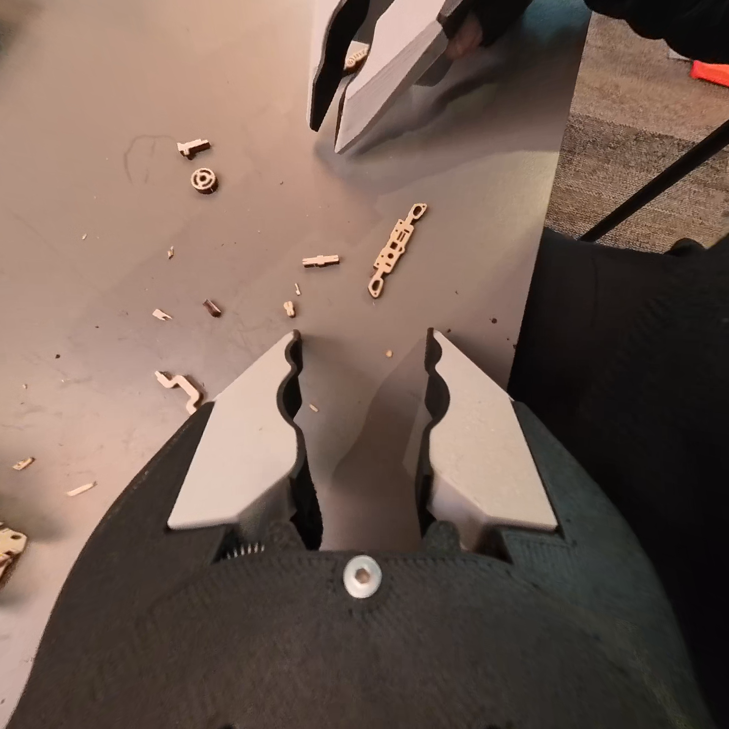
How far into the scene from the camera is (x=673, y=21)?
164 mm

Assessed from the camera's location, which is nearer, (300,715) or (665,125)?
(300,715)

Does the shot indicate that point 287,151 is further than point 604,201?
No

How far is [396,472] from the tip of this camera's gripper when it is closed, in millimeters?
68

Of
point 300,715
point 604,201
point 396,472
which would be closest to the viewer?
point 300,715

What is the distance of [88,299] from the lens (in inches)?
6.20

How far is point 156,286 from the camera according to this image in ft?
0.52

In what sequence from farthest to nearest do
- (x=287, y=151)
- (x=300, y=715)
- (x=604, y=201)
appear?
(x=604, y=201) > (x=287, y=151) > (x=300, y=715)

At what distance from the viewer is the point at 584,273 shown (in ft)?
0.56

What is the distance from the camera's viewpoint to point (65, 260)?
16.1cm

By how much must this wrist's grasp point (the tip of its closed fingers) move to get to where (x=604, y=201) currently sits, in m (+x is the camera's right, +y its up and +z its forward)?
(0.706, 0.465, 0.747)

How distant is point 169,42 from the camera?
17.9 cm

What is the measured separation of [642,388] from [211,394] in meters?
0.21

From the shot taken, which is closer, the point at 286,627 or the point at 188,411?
the point at 286,627

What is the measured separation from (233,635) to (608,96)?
1472 mm

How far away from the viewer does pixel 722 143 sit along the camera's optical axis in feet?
1.41

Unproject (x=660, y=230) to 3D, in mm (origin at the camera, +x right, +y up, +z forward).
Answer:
(853, 387, 883)

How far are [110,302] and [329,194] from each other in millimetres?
126

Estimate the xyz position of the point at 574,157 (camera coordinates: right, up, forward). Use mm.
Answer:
(631, 623, 918)

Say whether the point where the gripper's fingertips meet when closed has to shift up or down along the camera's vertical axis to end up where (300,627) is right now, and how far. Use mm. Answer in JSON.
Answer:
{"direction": "down", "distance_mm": 53}

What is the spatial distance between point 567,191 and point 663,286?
970 mm

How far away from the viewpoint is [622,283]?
17.1 cm

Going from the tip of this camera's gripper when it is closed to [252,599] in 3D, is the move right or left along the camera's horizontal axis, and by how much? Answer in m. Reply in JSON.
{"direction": "left", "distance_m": 0.017}

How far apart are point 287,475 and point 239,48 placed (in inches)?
9.53

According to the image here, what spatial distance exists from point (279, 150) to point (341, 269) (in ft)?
0.26

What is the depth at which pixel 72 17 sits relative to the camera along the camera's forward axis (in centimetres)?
18.2

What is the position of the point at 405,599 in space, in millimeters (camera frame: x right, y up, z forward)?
(6, -36, 47)
